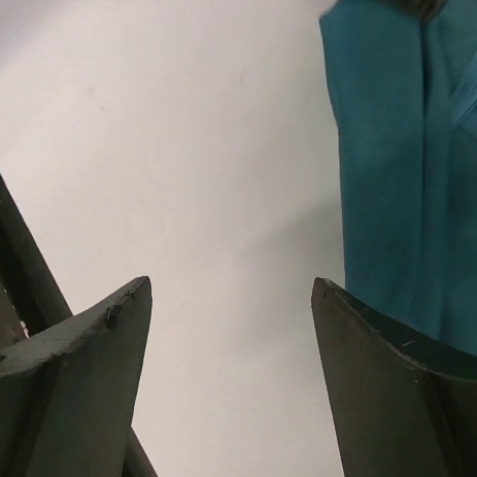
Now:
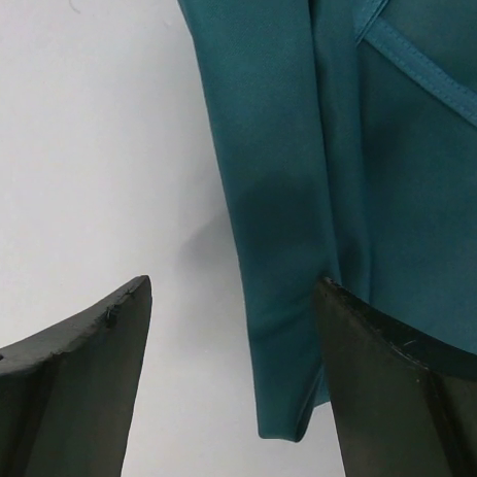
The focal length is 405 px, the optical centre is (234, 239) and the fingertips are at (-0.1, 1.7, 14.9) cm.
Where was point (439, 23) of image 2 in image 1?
out of view
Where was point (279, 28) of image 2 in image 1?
[399, 114]
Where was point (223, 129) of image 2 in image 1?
[348, 173]
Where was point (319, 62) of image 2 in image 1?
[424, 140]
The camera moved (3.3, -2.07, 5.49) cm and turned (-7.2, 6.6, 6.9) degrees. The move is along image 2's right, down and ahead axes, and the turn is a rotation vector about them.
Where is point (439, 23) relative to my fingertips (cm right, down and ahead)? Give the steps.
In image 1: out of view, so can't triangulate
Depth by eye ~ 14.3 cm
Right of the camera ~ 7.4 cm
Down from the camera ~ -7.8 cm
Offset = (right, down, depth) - fingertips = (7.4, -7.8, 14.3) - (-0.1, 1.7, 14.9) = (7.5, -9.5, -0.6) cm
Would closing now pinch that exact spot? no
